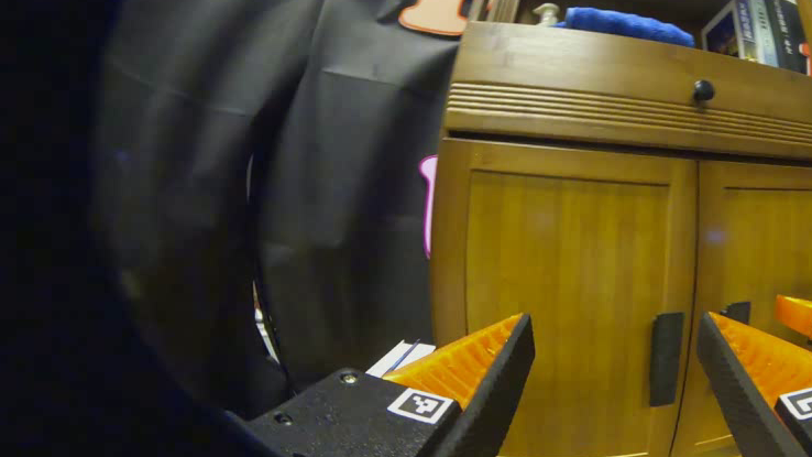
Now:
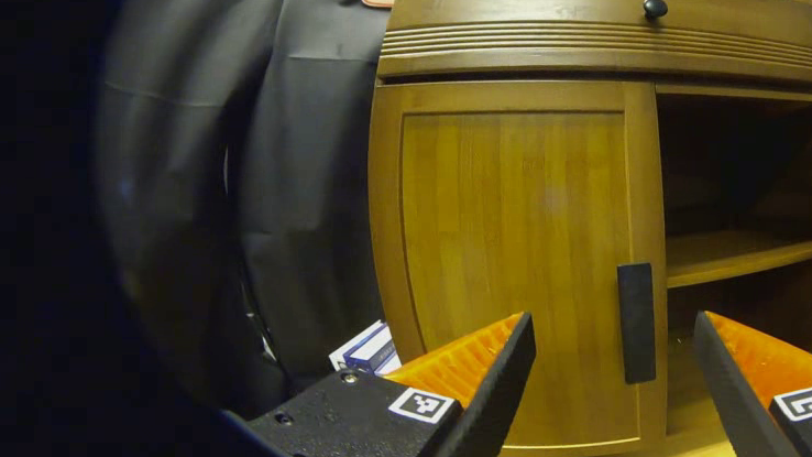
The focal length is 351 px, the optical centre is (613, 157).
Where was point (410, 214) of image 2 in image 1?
[473, 261]
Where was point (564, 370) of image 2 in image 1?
[593, 397]
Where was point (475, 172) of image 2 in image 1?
[538, 229]
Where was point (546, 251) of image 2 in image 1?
[593, 299]
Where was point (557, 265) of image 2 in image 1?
[600, 311]
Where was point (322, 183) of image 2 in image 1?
[349, 202]
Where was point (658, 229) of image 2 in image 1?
[689, 285]
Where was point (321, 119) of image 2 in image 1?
[353, 139]
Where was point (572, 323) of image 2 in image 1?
[607, 358]
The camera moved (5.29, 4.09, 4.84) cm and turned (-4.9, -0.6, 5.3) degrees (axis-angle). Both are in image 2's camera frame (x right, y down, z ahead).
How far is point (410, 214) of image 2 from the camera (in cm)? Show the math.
In image 1: (473, 261)
Lens distortion: too large to triangulate
Depth by eye ≈ 25.6 cm
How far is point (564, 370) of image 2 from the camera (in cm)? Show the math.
In image 1: (593, 397)
Lens distortion: too large to triangulate
Depth by eye ≈ 26.7 cm
